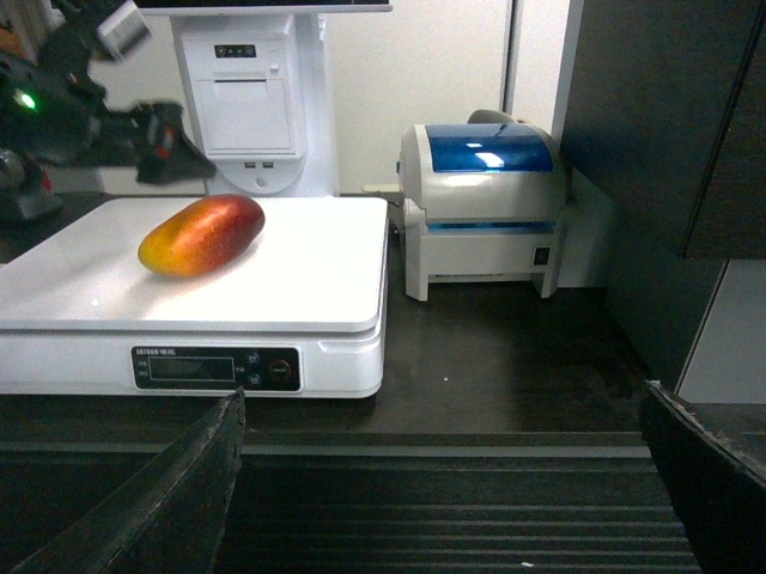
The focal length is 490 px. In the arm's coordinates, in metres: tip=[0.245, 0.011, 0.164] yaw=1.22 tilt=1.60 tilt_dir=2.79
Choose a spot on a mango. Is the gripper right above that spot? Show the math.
Mango: at (211, 232)
Going straight down, the gripper lands: below the picture
Offset right in the picture: about -0.163 m
Offset up in the picture: about 0.300 m
Picture right, in the arm's axes = (cos(yaw), sin(yaw)) = (cos(1.22), sin(1.22)) = (0.344, 0.939)
Picture up, in the arm's axes = (-sin(yaw), cos(yaw)) = (-0.939, 0.344)
Move = offset right * picture right + offset up * picture up = -0.163 * (0.344, 0.939) + 0.300 * (-0.939, 0.344) = (-0.338, -0.050) m
Target = tip + move = (0.245, 0.011) + (-0.338, -0.050) = (-0.093, -0.039) m
Length of the move = sqrt((-0.338)^2 + (-0.050)^2) = 0.342 m
Lined up (within 0.02 m)? 0.342 >= 0.02, so no
